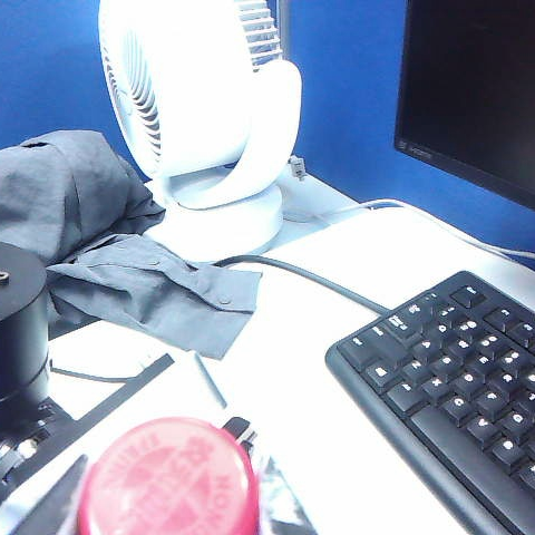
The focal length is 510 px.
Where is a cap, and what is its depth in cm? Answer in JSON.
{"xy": [167, 477], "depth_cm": 8.3}
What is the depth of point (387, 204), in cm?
63.8
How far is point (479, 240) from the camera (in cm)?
53.6
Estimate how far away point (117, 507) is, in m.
0.08
